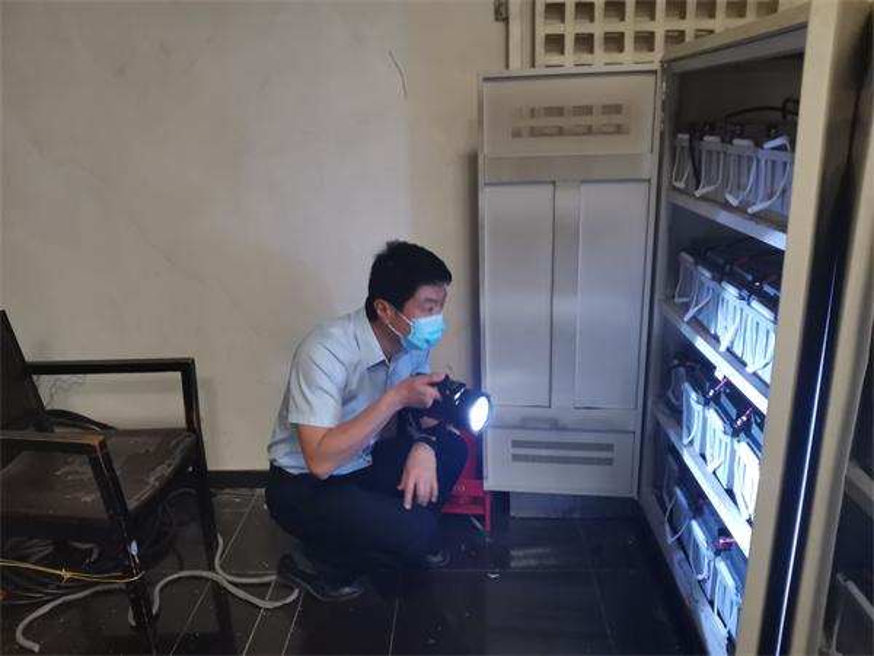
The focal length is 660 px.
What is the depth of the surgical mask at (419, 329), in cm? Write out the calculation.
Opposite edges: (397, 333), (442, 333)
Actual size ≈ 11.3 cm
Size in the image = 442 - 397 = 45 px
Depth = focal length * actual size / size in the image = 660 * 11.3 / 45 = 165.7 cm
